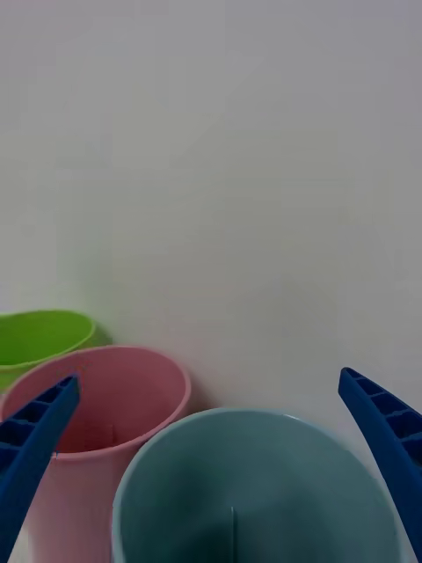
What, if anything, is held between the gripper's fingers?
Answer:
Nothing is held between the fingers, which are spread open.
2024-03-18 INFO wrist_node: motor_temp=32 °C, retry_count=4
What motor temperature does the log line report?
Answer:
The log line reports a motor temperature of 32 °C.
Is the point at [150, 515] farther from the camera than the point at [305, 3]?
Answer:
No
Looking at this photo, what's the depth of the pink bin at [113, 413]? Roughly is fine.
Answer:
Around 0.41m
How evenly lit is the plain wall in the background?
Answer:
The wall is lit softly and fairly evenly, with only faint shadows near the containers.
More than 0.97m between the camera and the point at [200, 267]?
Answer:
No
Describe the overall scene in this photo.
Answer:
Three open, round-rimmed containers in green, pink and teal stand in a row in front of a plain pale wall. Two dark blue gripper fingers reach in from the left and right edges. The teal container is nearest the camera and the green one is farthest away.
